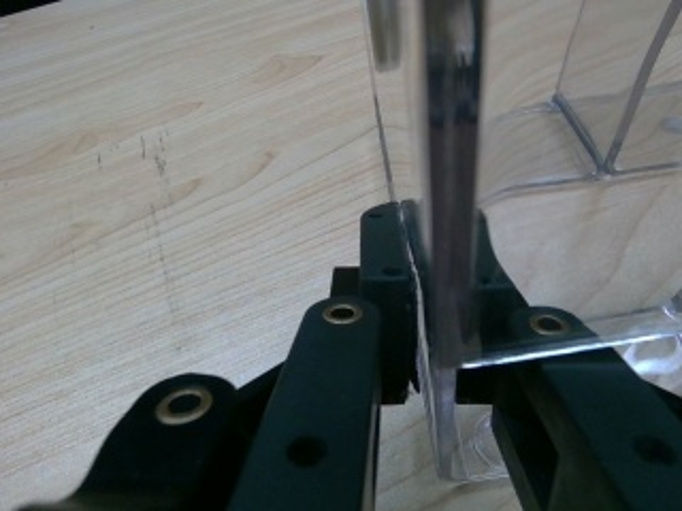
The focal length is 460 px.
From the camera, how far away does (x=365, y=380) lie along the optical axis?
62 mm

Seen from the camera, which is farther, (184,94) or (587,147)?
(184,94)

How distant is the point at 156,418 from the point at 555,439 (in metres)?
0.051

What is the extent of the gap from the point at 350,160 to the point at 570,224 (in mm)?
91

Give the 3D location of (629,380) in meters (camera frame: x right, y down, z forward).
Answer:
(0.039, 0.017, 0.059)

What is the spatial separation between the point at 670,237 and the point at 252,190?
0.155 metres

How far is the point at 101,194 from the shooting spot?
20.9 centimetres

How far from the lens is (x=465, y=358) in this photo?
7.5 centimetres

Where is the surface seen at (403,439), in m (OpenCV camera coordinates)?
(0.017, 0.050, 0.125)

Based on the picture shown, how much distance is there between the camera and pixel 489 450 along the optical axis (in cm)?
10.0

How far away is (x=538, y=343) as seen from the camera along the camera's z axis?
6.8 centimetres

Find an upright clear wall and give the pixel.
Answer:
(448,192)

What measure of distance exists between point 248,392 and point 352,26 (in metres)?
0.249

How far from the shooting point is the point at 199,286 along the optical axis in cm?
17.0

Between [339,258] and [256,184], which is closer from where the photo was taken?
[339,258]

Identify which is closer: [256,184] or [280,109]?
[256,184]

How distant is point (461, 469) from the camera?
101mm

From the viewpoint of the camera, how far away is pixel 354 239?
170 mm
